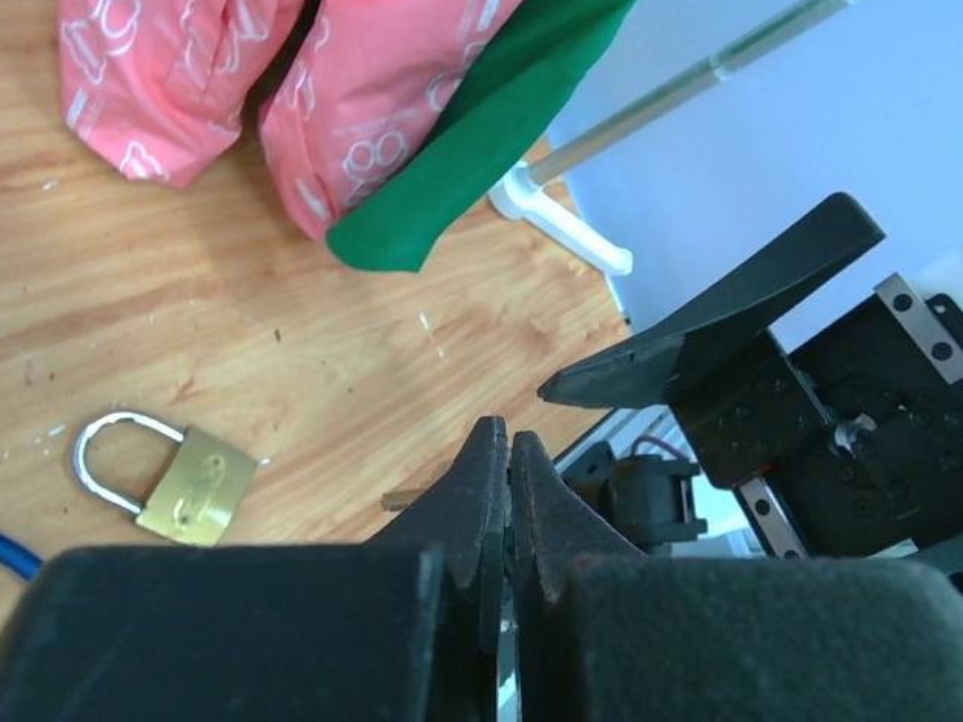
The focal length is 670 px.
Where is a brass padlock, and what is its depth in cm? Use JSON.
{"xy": [195, 498], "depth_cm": 40.7}
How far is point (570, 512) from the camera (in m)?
0.09
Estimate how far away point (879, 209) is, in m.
0.67
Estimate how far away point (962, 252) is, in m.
0.21
